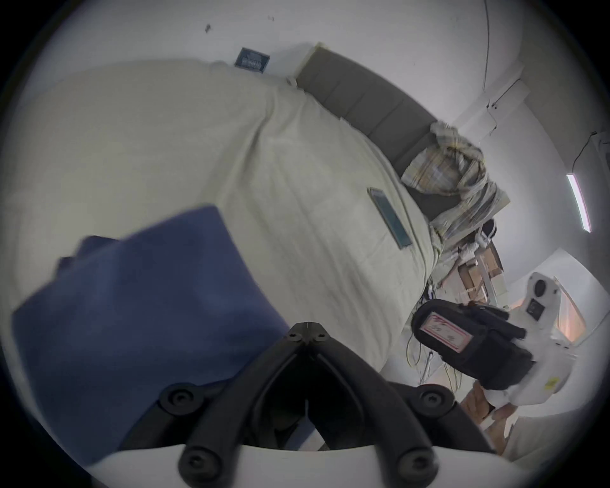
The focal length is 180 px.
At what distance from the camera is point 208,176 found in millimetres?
180

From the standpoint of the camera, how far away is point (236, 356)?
0.377 feet

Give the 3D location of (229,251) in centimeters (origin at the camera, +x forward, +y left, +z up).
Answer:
(15.5, 6.8, -0.6)

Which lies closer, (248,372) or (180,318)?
(248,372)

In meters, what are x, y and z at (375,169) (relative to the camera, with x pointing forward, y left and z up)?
(0.506, -0.218, 0.234)

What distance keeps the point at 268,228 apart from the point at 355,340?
0.165 metres

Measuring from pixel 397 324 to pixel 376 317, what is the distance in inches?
2.19

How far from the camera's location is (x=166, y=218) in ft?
0.442

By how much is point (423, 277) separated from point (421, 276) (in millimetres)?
23

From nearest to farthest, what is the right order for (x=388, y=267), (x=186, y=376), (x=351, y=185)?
1. (x=186, y=376)
2. (x=388, y=267)
3. (x=351, y=185)

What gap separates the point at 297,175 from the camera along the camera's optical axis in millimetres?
272

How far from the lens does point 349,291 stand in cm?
21.9

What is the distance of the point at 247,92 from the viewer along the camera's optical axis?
35.1 cm

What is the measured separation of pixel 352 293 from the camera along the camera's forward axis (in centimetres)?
22.1

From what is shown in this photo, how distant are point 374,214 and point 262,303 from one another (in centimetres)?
30.6

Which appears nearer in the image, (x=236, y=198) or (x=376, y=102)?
(x=236, y=198)

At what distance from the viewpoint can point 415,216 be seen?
1.627ft

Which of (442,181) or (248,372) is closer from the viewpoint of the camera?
(248,372)

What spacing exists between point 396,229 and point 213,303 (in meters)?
0.406

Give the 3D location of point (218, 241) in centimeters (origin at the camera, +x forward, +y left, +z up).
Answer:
(15.2, 7.9, 0.2)

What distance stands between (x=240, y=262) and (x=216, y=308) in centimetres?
4.8

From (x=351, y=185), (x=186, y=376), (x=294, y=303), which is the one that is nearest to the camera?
(x=186, y=376)

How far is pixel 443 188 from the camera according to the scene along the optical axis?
459 millimetres
